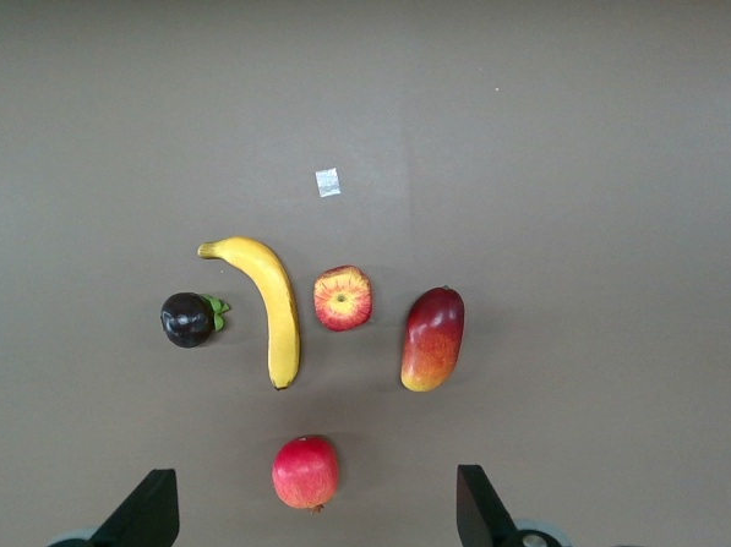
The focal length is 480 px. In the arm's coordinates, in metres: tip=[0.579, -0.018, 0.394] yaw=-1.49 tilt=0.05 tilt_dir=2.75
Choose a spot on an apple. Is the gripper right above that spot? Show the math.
Apple: at (342, 288)
Where the gripper would land: (349, 313)
Gap right in the image ≈ -0.007 m
Gap up in the image ≈ 0.028 m
Image right, in the arm's axes = (cos(yaw), sin(yaw)) = (cos(-1.49), sin(-1.49)) = (0.081, -0.997)
Image up, in the arm's axes = (-sin(yaw), cos(yaw)) = (0.997, 0.081)
Move = gap right · image right + gap up · image up = -0.007 · (0.081, -0.997) + 0.028 · (0.997, 0.081) = (0.027, 0.009) m
New position = tip + move = (0.579, -0.018) + (0.027, 0.009) = (0.606, -0.009) m
Length of the move = √(0.027² + 0.009²) = 0.028 m
Lined up (within 0.02 m)? 0.028 ≥ 0.02, so no
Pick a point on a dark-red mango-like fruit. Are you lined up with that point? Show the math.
Dark-red mango-like fruit: at (435, 321)
Where the gripper would land: (349, 313)
Gap right in the image ≈ 0.092 m
Gap up in the image ≈ -0.011 m
Image right, in the arm's axes = (cos(yaw), sin(yaw)) = (cos(-1.49), sin(-1.49)) = (0.081, -0.997)
Image up, in the arm's axes = (-sin(yaw), cos(yaw)) = (0.997, 0.081)
Move = gap right · image right + gap up · image up = 0.092 · (0.081, -0.997) + (-0.011) · (0.997, 0.081) = (-0.004, -0.093) m
New position = tip + move = (0.579, -0.018) + (-0.004, -0.093) = (0.575, -0.111) m
Length of the move = √((-0.004)² + (-0.093)²) = 0.093 m
Lined up (within 0.02 m)? 0.093 ≥ 0.02, so no
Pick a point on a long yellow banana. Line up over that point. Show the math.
Long yellow banana: at (244, 253)
Where the gripper would land: (349, 313)
Gap right in the image ≈ -0.115 m
Gap up in the image ≈ 0.065 m
Image right, in the arm's axes = (cos(yaw), sin(yaw)) = (cos(-1.49), sin(-1.49)) = (0.081, -0.997)
Image up, in the arm's axes = (-sin(yaw), cos(yaw)) = (0.997, 0.081)
Move = gap right · image right + gap up · image up = -0.115 · (0.081, -0.997) + 0.065 · (0.997, 0.081) = (0.055, 0.120) m
New position = tip + move = (0.579, -0.018) + (0.055, 0.120) = (0.634, 0.102) m
Length of the move = √(0.055² + 0.120²) = 0.132 m
Lined up to begin with (within 0.02 m)? 0.132 ≥ 0.02, so no
